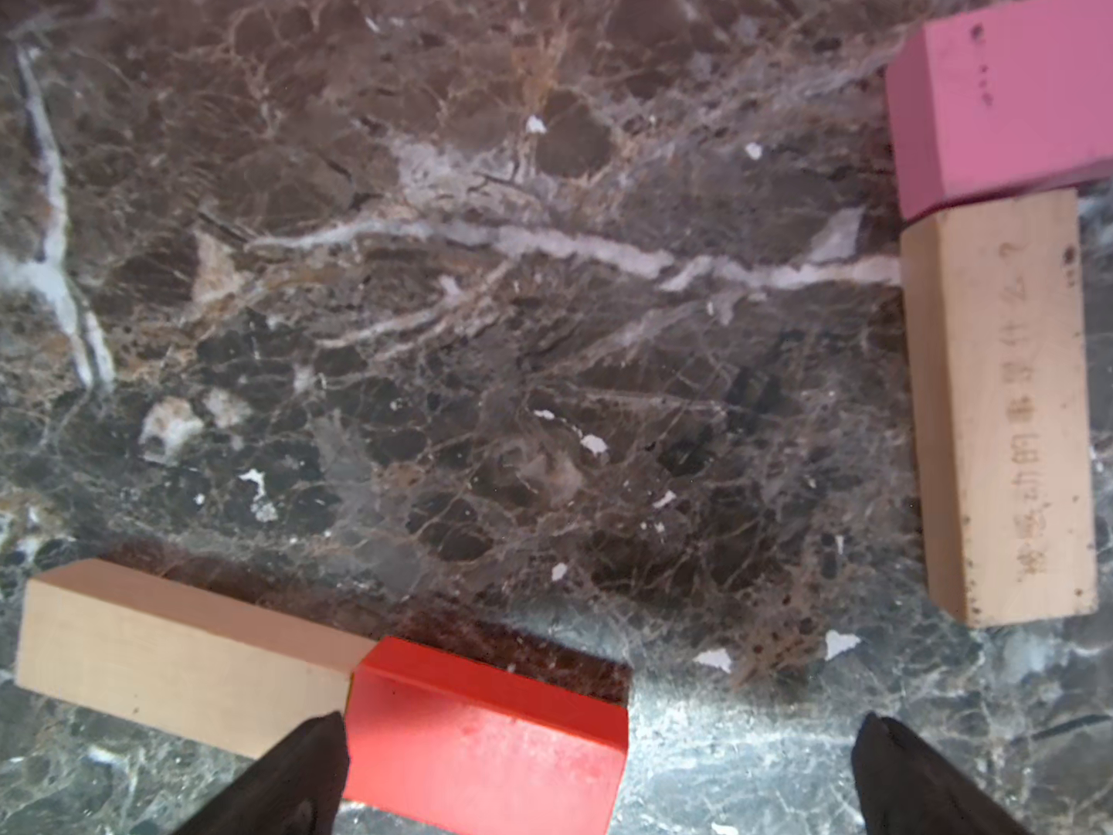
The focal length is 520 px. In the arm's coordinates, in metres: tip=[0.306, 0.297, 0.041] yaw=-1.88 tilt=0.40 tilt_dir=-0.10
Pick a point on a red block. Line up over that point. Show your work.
Red block: pixel (486, 753)
Going straight down, the gripper lands at: (603, 709)
Offset right in the picture: about -0.023 m
Offset up in the picture: about -0.007 m
Picture right, in the arm's axes = (cos(yaw), sin(yaw)) = (cos(-1.88), sin(-1.88)) = (-0.304, -0.953)
Picture up, in the arm's axes = (-sin(yaw), cos(yaw)) = (0.953, -0.304)
Move = offset right * picture right + offset up * picture up = -0.023 * (-0.304, -0.953) + (-0.007) * (0.953, -0.304) = (0.000, 0.024) m
Goal = tip + move = (0.306, 0.297) + (0.000, 0.024) = (0.306, 0.321) m
Length of the move = sqrt(0.000^2 + 0.024^2) = 0.024 m
Lined up before the move (within 0.02 m)? 0.024 >= 0.02, so no
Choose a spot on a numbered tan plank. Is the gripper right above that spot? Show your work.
Numbered tan plank: pixel (991, 261)
Going straight down, the gripper lands at: (603, 709)
Offset right in the picture: about 0.071 m
Offset up in the picture: about 0.083 m
Picture right, in the arm's axes = (cos(yaw), sin(yaw)) = (cos(-1.88), sin(-1.88)) = (-0.304, -0.953)
Picture up, in the arm's axes = (-sin(yaw), cos(yaw)) = (0.953, -0.304)
Move = offset right * picture right + offset up * picture up = 0.071 * (-0.304, -0.953) + 0.083 * (0.953, -0.304) = (0.058, -0.093) m
Goal = tip + move = (0.306, 0.297) + (0.058, -0.093) = (0.364, 0.204) m
Length of the move = sqrt(0.058^2 + (-0.093)^2) = 0.110 m
Lined up (within 0.02 m)? 0.110 >= 0.02, so no
